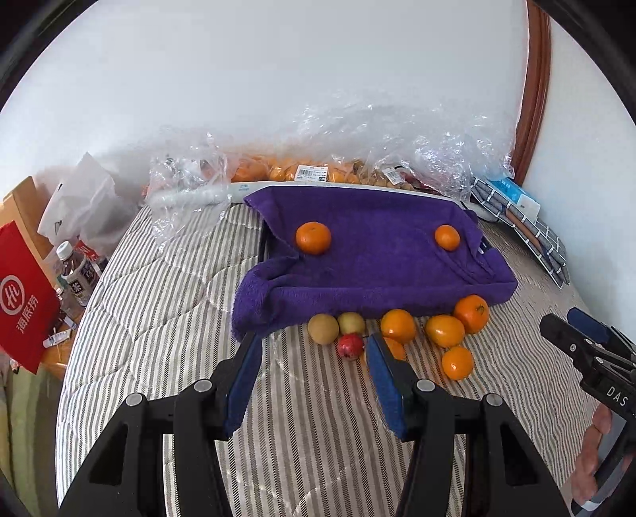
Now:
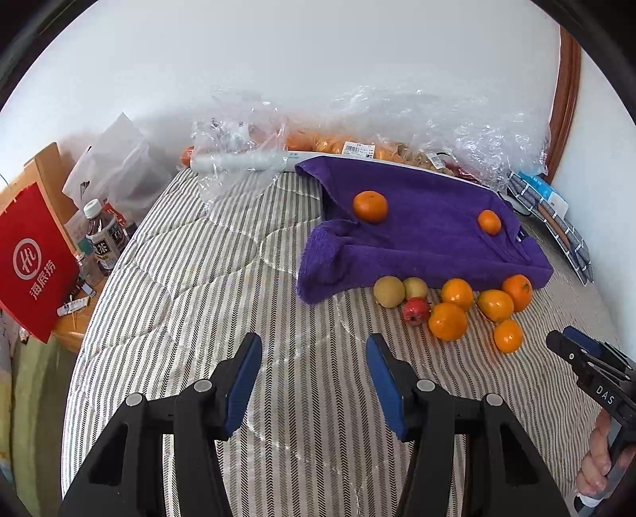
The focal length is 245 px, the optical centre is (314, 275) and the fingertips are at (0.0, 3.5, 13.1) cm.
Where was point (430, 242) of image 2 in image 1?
[378, 269]
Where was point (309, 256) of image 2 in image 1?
[240, 302]
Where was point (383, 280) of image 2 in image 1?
[316, 318]
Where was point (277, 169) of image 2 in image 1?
[225, 206]
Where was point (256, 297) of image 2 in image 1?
[201, 338]
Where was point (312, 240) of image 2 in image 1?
[243, 285]
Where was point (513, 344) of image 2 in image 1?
[462, 372]
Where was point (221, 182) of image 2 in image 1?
[172, 224]
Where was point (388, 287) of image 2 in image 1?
[321, 325]
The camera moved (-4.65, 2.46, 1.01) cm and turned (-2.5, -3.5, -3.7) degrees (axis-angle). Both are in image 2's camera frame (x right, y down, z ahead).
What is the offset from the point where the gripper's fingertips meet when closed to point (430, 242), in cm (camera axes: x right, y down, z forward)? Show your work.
In image 1: (378, 269)
Lens distortion: too large to triangulate
Depth ≈ 26.7 cm
Right of the camera ≈ 13.9 cm
Down from the camera ≈ -3.9 cm
From the fingertips = (right, down, depth) − fingertips = (13.9, -3.9, 26.7) − (0.0, 3.5, 13.1) = (13.9, -7.4, 13.6) cm
Between the fingers? no
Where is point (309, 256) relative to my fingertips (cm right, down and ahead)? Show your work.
In image 1: (240, 302)
Lens distortion: small
With the camera's turn undone = (240, 302) rotated by (2.5, 3.5, 3.7) degrees = (255, 287)
Parallax in x = 255 − 309 = -54 px
Pixels from centre = 255 − 314 = -59 px
Depth = (focal length × move right − pixels from centre × move ahead) / parallax = (245 × (-4.65) − (-59) × 1.01) / (-54) = (-1139.25 − (-59.59)) / (-54) = -1079.66 / (-54) = 20.0 cm
Right of the camera = (x − centre x) × depth / focal length = (309 − 314) × 20.0 / 245 = -0.4 cm
Down from the camera = (y − centre y) × depth / focal length = (256 − 275) × 20.0 / 245 = -1.6 cm
From the fingertips = (right, down, depth) − fingertips = (-0.4, -1.6, 20.0) − (0.0, 3.5, 13.1) = (-0.4, -5.1, 6.9) cm
Between the fingers? no
